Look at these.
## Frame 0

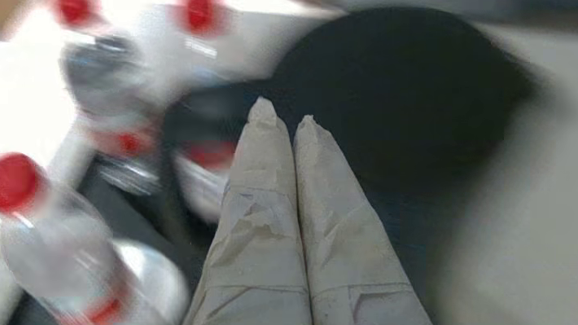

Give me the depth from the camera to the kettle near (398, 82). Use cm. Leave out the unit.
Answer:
25.6
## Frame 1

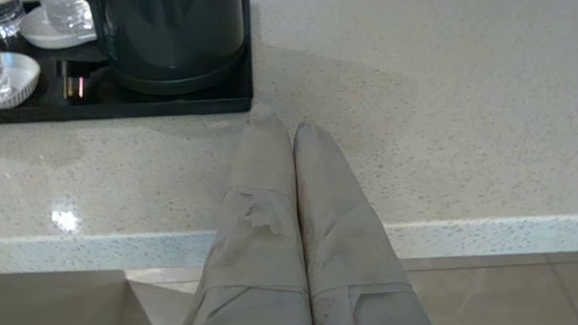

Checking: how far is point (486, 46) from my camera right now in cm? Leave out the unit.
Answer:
54.7
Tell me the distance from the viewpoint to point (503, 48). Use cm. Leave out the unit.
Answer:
54.6
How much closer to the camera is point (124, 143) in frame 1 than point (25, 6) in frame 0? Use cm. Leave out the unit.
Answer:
162.4
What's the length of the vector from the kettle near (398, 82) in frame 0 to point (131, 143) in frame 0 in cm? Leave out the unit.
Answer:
26.8
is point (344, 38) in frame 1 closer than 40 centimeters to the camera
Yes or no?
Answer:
no
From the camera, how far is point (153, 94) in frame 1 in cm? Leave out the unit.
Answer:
48.1
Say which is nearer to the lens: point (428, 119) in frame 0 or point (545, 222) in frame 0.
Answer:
point (428, 119) in frame 0
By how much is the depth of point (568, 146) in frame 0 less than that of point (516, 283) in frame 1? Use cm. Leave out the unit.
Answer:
85.9
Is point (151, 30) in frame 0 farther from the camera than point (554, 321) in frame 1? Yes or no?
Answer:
no
